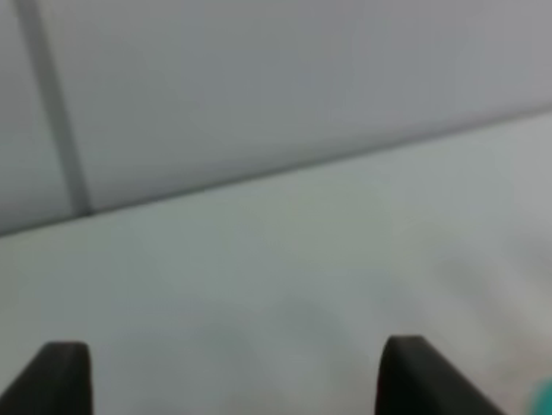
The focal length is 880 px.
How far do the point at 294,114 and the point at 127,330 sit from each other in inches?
5.36

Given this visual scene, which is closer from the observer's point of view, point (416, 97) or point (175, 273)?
point (175, 273)

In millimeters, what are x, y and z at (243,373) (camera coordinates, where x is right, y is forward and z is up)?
(-15, 397, -74)

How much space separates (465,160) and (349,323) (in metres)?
0.119

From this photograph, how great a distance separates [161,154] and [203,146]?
22mm

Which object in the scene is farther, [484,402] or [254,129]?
[254,129]

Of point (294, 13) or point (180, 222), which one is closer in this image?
point (294, 13)

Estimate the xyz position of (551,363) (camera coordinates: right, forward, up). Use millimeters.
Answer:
(122, 410, -69)

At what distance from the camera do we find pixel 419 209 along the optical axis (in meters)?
0.455

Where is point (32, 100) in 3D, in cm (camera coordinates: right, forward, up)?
(-11.0, 39.4, 4.9)

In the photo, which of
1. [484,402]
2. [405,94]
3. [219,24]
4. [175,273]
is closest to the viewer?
[484,402]

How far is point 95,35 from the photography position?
380 mm

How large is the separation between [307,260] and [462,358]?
318 mm

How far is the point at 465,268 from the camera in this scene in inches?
17.18

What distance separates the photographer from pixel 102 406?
38.3cm

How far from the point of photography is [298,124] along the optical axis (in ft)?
1.492

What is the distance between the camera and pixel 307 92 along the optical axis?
439 mm

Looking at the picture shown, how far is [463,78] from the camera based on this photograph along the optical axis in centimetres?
46.5

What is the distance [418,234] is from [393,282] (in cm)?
3.2

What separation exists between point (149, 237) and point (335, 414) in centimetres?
12.4

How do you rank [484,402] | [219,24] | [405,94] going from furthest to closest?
1. [405,94]
2. [219,24]
3. [484,402]

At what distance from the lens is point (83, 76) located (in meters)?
0.392

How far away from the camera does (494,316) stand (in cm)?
42.1
